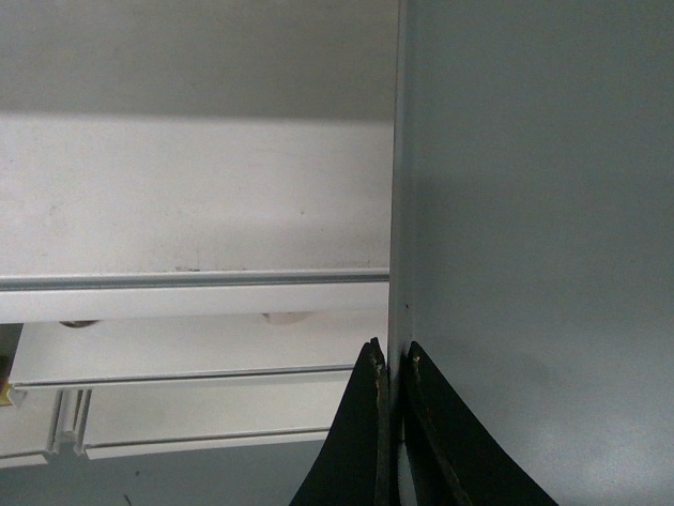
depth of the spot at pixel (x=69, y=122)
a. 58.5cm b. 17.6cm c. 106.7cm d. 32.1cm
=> d
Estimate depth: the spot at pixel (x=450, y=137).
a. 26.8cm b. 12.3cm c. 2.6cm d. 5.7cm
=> b
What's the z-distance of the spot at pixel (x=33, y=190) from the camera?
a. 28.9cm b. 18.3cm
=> a
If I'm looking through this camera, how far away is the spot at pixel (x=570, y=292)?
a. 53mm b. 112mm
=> b
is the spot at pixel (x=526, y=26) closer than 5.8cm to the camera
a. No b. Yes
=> a
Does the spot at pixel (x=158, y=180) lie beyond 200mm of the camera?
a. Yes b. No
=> a
